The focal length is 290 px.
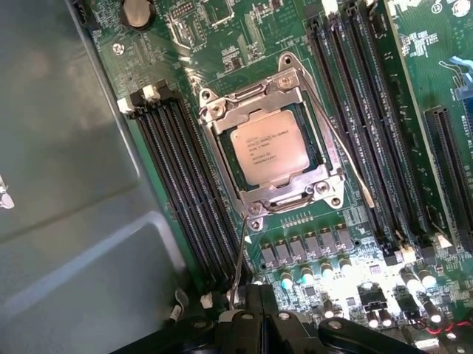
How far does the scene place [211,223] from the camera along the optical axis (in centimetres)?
21.0

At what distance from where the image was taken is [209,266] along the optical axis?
0.730ft

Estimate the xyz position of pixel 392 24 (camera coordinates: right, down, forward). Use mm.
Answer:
(74, -74, 136)

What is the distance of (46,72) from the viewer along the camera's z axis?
160mm

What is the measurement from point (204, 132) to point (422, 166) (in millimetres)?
134

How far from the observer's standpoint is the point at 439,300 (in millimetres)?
192

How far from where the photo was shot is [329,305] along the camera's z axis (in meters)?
0.207

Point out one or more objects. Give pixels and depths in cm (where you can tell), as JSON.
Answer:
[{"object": "green circuit board", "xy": [348, 244], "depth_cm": 19.5}, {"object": "thin wire lever", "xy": [240, 250]}, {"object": "cpu", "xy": [268, 147], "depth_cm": 18.6}]

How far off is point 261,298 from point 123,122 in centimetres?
15.6

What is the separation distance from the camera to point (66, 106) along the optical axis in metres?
0.166

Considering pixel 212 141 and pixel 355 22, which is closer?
pixel 355 22

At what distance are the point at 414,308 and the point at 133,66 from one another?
0.814 ft

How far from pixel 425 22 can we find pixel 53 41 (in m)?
0.216

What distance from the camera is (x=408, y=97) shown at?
145 millimetres

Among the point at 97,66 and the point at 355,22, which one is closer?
the point at 355,22

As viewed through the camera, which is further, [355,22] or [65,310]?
[355,22]

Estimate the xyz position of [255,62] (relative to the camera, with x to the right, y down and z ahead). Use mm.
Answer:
(12, -75, 184)

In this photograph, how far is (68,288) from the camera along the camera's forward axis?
0.131 metres
